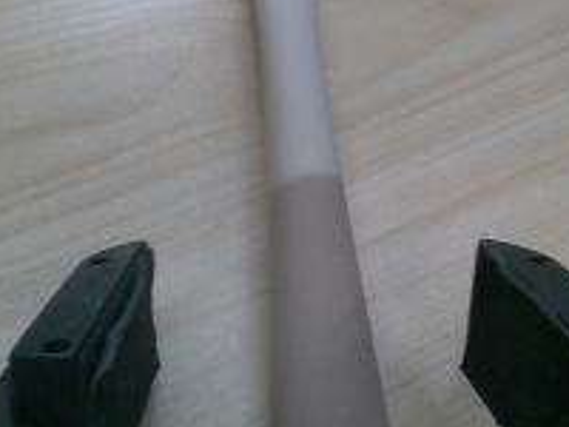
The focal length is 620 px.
Of the spot at pixel (243, 172) and the spoon handle located at (320, 334), the camera is closer to the spoon handle located at (320, 334).
Measured from the camera, the spot at pixel (66, 69) is 6 in away.
The z-distance from the camera to the spot at pixel (334, 183) is 5 in.
The distance between the lens and the spot at pixel (436, 157) is 6 in.
Of the spot at pixel (52, 243) and the spot at pixel (109, 337), the one with the larger depth is the spot at pixel (52, 243).
